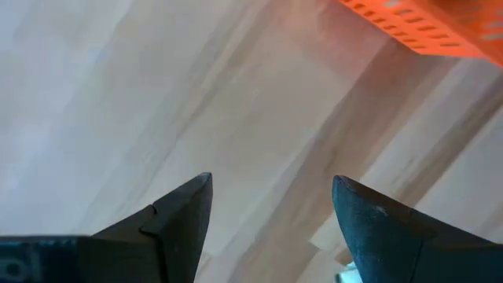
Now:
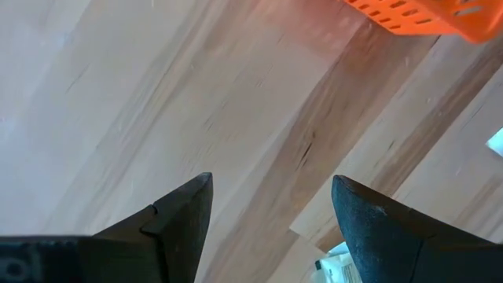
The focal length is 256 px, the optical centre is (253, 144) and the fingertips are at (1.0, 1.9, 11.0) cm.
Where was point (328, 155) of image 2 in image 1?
[350, 169]
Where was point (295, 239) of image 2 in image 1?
[315, 252]
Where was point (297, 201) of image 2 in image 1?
[317, 216]
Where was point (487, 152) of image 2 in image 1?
out of view
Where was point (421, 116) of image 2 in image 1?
[441, 133]
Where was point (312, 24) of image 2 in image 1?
[336, 42]
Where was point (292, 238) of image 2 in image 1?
[312, 251]
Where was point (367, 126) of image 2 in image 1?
[388, 142]
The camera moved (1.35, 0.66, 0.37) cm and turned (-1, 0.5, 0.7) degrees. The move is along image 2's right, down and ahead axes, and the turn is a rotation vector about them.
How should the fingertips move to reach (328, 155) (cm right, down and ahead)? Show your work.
Match in image 1: (350, 169)
Lens distortion: small
With the camera's turn undone = (350, 169) rotated by (1, -0.5, -0.7) degrees = (348, 163)
Disparity in x = 348 - 328 = 20 px
Pixels from centre = 348 - 253 = 95 px
Depth = (focal length × move right - pixels from centre × move ahead) / disparity = (256 × 1.35 - 95 × 0.37) / 20 = (345.6 - 35.15) / 20 = 310.45 / 20 = 15.5 cm
Right of the camera = (x - centre x) × depth / focal length = (328 - 253) × 15.5 / 256 = 4.5 cm
Down from the camera = (y - centre y) × depth / focal length = (155 - 144) × 15.5 / 256 = 0.7 cm
Offset = (right, down, depth) - fingertips = (4.5, 0.7, 15.5) - (1.0, 1.9, 11.0) = (3.5, -1.2, 4.5) cm
Would the fingertips close on that exact spot? no
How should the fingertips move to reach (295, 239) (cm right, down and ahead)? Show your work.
Match in image 1: (315, 252)
Lens distortion: small
With the camera's turn undone = (315, 252) rotated by (1, -0.5, -0.7) degrees = (313, 246)
Disparity in x = 313 - 295 = 18 px
Pixels from centre = 313 - 253 = 60 px
Depth = (focal length × move right - pixels from centre × move ahead) / disparity = (256 × 1.35 - 60 × 0.37) / 18 = (345.6 - 22.2) / 18 = 323.4 / 18 = 18.0 cm
Right of the camera = (x - centre x) × depth / focal length = (295 - 253) × 18.0 / 256 = 3.0 cm
Down from the camera = (y - centre y) × depth / focal length = (239 - 144) × 18.0 / 256 = 6.7 cm
Offset = (right, down, depth) - fingertips = (3.0, 6.7, 18.0) - (1.0, 1.9, 11.0) = (2.0, 4.8, 7.0) cm
Would the fingertips close on that exact spot? no
